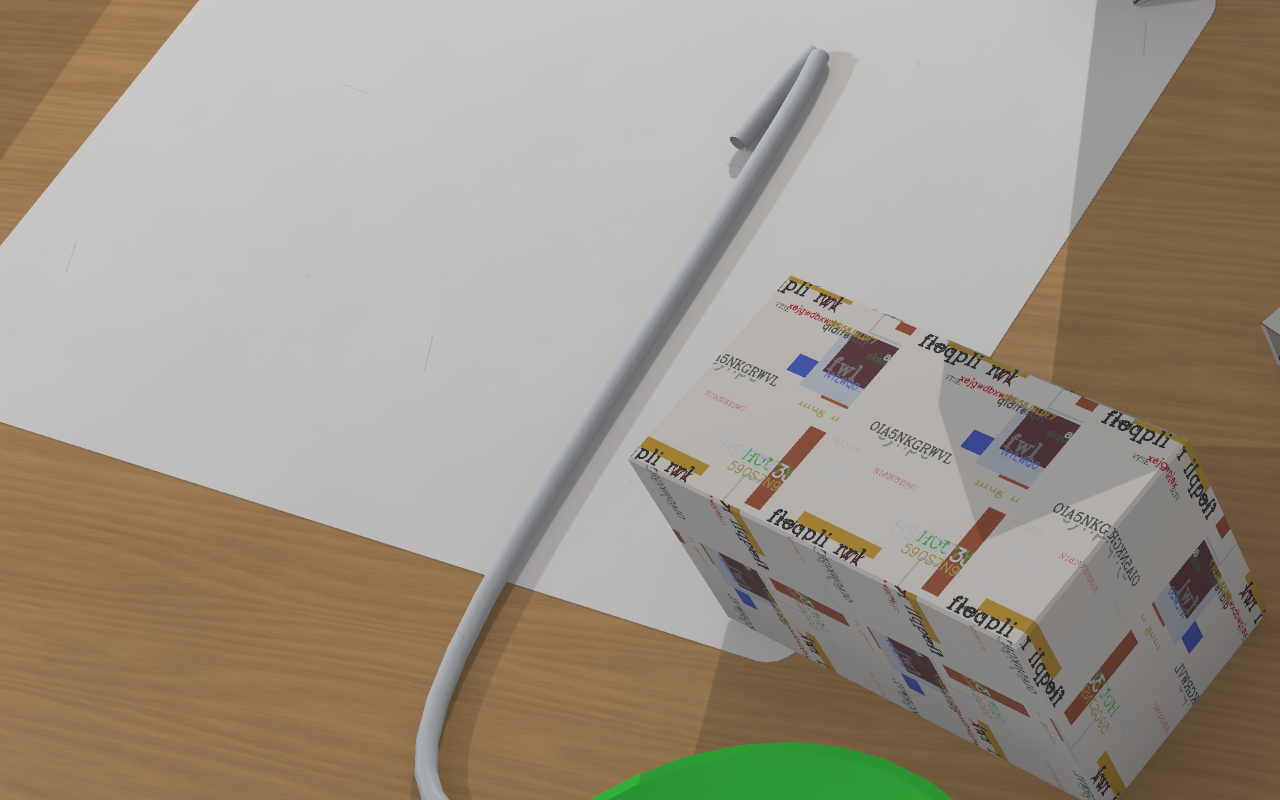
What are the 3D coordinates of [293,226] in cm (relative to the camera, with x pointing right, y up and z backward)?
(-10.8, 5.4, -110.9)

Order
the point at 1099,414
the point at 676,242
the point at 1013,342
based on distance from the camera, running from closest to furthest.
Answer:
the point at 1099,414, the point at 1013,342, the point at 676,242

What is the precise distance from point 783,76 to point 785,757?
263 mm

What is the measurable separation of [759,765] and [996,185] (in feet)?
0.687

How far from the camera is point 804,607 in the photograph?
878 millimetres

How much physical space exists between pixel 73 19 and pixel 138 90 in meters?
0.059

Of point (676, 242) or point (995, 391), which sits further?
point (676, 242)

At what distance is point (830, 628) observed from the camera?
0.877 meters

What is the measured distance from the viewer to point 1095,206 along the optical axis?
3.195 feet

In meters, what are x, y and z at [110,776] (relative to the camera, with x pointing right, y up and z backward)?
(-0.147, -0.104, -0.985)

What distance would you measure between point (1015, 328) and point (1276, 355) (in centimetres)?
7.9

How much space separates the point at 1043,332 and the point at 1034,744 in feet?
0.496

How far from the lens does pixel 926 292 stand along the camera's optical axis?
97.8cm

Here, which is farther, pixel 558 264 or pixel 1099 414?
pixel 558 264

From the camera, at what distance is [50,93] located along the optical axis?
121.0 cm

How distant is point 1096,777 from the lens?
2.733ft

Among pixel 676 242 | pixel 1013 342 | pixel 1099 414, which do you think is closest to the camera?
pixel 1099 414

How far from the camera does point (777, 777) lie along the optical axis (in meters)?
0.864

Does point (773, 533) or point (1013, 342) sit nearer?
point (773, 533)

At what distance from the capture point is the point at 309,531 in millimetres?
1017

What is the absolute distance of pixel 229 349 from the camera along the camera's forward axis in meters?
1.083

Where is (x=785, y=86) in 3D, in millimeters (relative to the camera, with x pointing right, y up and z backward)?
(43, 93, -1051)

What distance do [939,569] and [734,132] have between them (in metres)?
0.259
